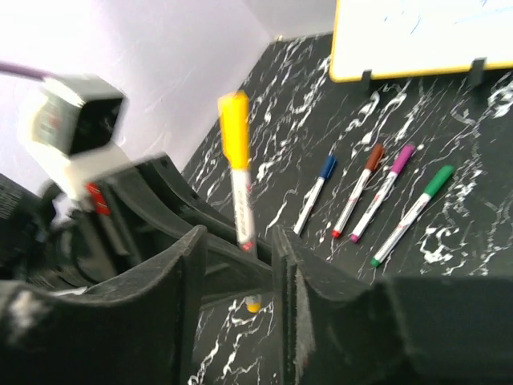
Tell me the gap between the fingertips and the purple pen @ (406, 151). Use cm.

I estimate 32.4 cm.

How far must the jaws travel forward to reach the level of the red-brown pen @ (371, 164) in cm?

Roughly 21.4 cm ahead of the tips.

Q: how far are the fingertips from the yellow cap @ (234, 104) in cm?

About 6.9 cm from the yellow cap @ (234, 104).

From the wrist camera view, how far is the blue pen @ (330, 162) from the fingertips in cm?

It measures 34.4 cm.

Which way is the green pen @ (446, 172) from the fingertips, left or right, and how far in cm?

From here, 22.4 cm to the right.

Would you say the red-brown pen @ (371, 164) is left or right of the gripper?

Right, no doubt.

How far does the arm still need to advance before the fingertips are even with the green pen @ (446, 172) in cm?

That'd be 15.9 cm.

